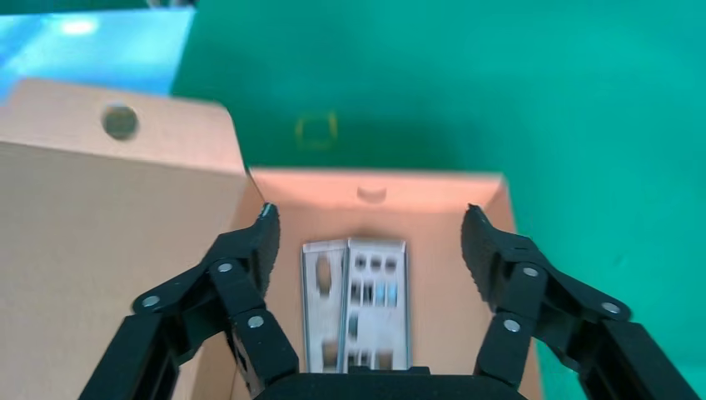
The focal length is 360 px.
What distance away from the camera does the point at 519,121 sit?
0.326 m

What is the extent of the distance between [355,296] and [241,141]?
17.5 centimetres

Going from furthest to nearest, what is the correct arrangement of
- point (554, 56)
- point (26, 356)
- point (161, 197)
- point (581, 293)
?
point (554, 56) → point (161, 197) → point (26, 356) → point (581, 293)

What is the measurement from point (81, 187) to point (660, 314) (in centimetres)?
38.8

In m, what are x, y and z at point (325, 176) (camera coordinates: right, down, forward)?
(-0.020, -0.020, 0.257)

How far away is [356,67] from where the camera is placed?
362 millimetres

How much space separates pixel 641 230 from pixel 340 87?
27.8 centimetres

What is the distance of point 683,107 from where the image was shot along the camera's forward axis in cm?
32.4

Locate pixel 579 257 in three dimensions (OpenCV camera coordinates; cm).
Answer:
(16.6, 3.9, 26.6)

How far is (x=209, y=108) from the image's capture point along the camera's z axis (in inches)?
9.79

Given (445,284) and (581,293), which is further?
(445,284)

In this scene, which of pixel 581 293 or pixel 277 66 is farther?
pixel 277 66

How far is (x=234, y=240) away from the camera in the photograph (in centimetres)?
12.9

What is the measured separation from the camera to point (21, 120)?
0.770ft

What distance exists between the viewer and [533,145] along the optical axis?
314 mm

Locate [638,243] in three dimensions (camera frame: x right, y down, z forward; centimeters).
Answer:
(21.2, 2.9, 26.8)

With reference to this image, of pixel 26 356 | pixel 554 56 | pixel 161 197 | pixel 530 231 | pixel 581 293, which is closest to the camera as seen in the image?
pixel 581 293

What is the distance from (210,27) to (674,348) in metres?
0.493

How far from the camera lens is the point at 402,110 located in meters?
0.336

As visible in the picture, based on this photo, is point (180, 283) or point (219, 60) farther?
point (219, 60)

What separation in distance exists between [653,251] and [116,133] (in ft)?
1.274

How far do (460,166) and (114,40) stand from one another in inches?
22.80

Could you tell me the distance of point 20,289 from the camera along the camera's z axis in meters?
0.197
